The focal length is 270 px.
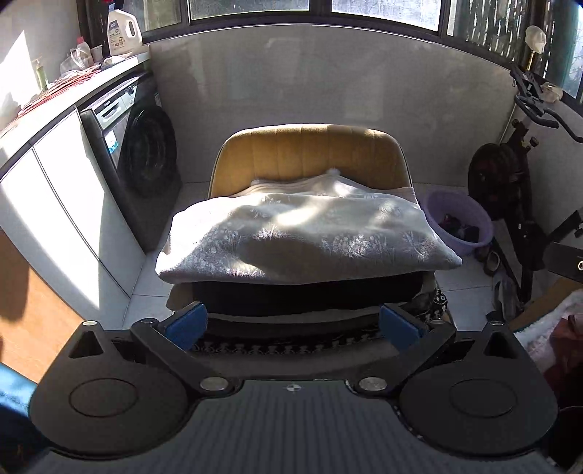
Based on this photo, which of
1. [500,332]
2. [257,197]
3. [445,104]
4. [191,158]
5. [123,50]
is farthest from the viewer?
[191,158]

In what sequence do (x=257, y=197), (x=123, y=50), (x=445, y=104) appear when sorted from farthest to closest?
(x=445, y=104)
(x=123, y=50)
(x=257, y=197)

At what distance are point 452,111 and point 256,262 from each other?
5.484 feet

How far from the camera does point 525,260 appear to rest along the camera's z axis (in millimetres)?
1047

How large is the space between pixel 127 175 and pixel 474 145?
208.3cm

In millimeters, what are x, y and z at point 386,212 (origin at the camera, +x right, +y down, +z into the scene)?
(143, -44, 398)

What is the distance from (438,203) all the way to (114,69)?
6.103 ft

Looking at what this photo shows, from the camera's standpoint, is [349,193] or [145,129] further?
[145,129]

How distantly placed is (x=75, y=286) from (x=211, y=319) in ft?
2.58

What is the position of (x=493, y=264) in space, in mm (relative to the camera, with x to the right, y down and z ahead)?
(1145, 135, 1237)

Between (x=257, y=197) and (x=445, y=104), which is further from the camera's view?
(x=445, y=104)

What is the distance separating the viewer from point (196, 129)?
1471mm

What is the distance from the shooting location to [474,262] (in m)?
1.30

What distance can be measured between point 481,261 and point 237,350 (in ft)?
4.89

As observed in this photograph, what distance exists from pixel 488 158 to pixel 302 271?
5.288 ft

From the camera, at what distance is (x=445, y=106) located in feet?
4.34

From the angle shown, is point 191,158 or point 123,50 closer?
point 123,50

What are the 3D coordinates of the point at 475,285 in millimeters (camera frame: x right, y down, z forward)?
(982, 238, 1206)

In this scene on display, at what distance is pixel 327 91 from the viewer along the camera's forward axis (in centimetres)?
133.0

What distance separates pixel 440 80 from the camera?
120.8 centimetres

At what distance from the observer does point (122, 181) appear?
1.00 meters

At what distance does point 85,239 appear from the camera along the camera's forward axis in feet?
2.72

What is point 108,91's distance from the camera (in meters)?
0.86
